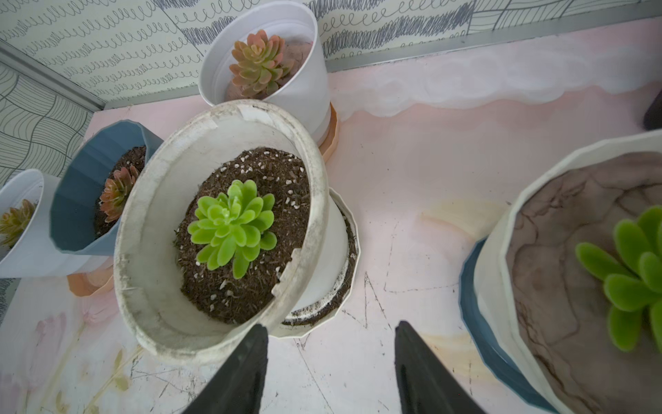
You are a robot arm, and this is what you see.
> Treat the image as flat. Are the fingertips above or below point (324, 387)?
above
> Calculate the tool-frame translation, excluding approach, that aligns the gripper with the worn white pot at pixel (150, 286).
13.2 cm left, 4.1 cm down
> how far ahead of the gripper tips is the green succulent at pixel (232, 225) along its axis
7.7 cm
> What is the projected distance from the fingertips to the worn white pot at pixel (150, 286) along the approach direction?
6.3 cm
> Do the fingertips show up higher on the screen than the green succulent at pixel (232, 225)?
no
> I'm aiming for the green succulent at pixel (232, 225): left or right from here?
left
